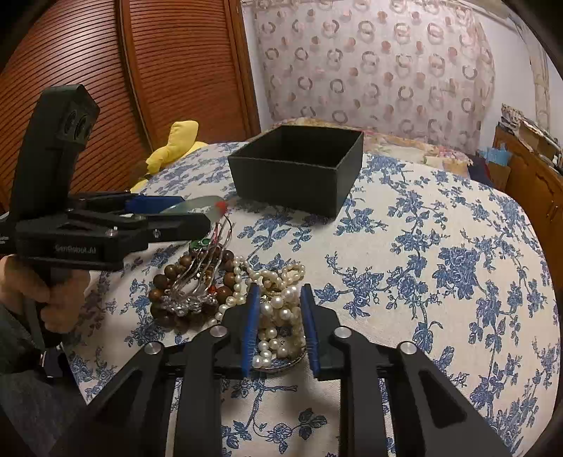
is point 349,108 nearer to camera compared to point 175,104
No.
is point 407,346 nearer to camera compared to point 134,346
Yes.
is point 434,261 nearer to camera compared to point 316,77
Yes.
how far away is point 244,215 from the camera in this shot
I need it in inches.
9.5
